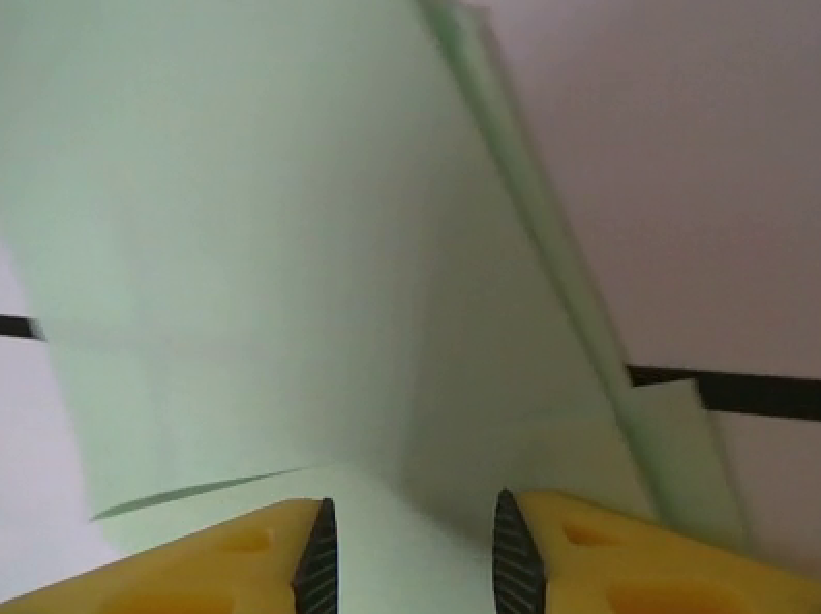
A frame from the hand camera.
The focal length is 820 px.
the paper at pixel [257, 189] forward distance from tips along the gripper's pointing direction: 3.3 centimeters
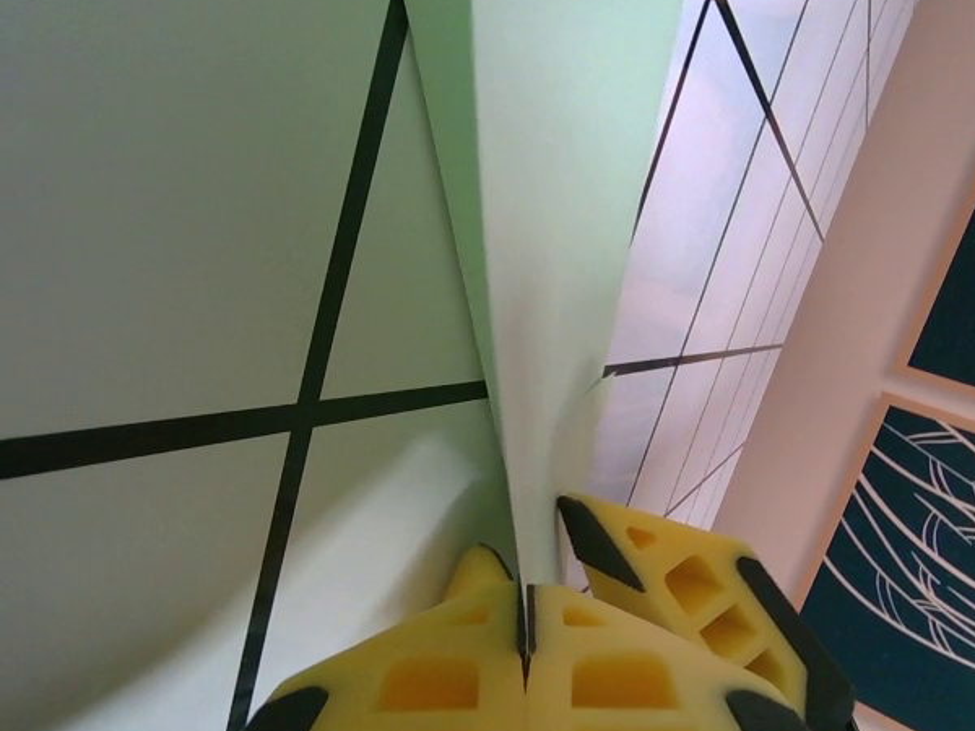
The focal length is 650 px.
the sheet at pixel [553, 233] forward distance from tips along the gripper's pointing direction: 6.0 centimeters
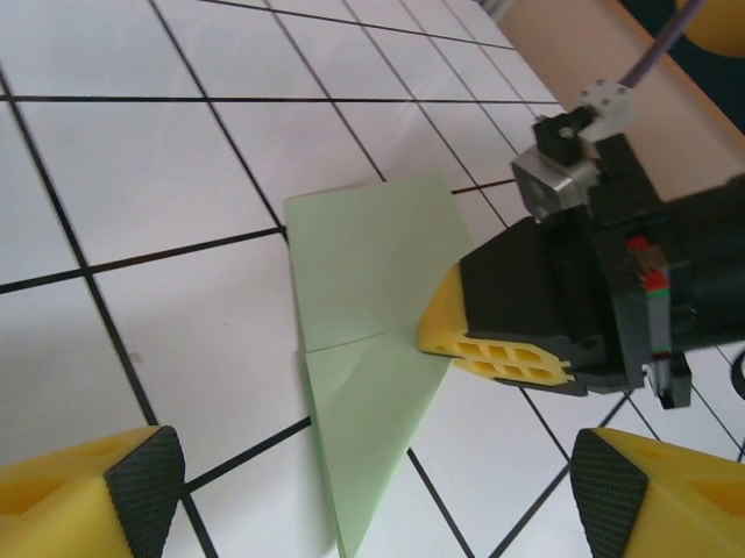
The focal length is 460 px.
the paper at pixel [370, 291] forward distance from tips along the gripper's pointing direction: 17.1 centimeters
